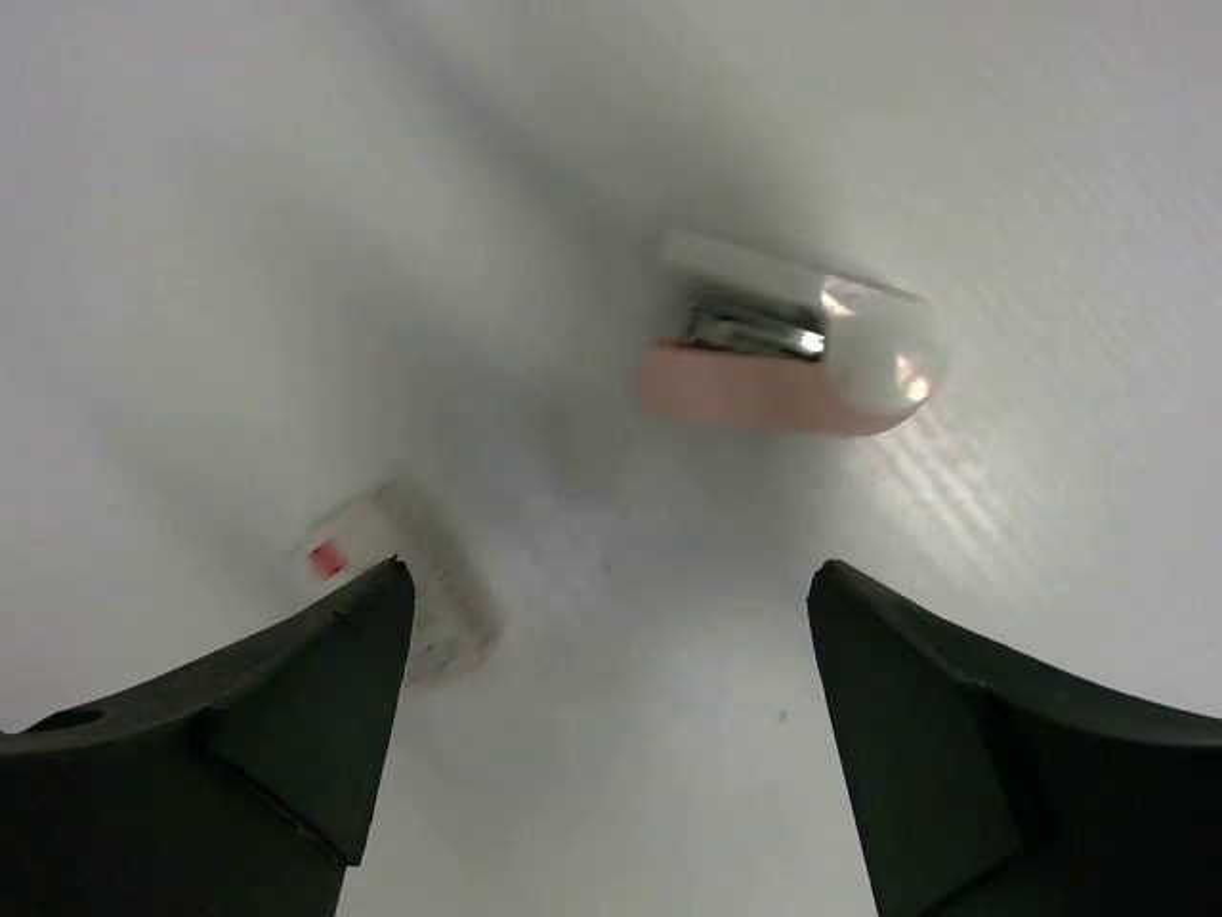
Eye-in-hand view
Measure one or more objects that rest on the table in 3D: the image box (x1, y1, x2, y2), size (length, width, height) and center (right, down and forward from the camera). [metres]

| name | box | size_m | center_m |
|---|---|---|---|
| pink pencil sharpener | [642, 229, 945, 436] | [0.063, 0.040, 0.025] | [0.040, -0.027, 0.172] |

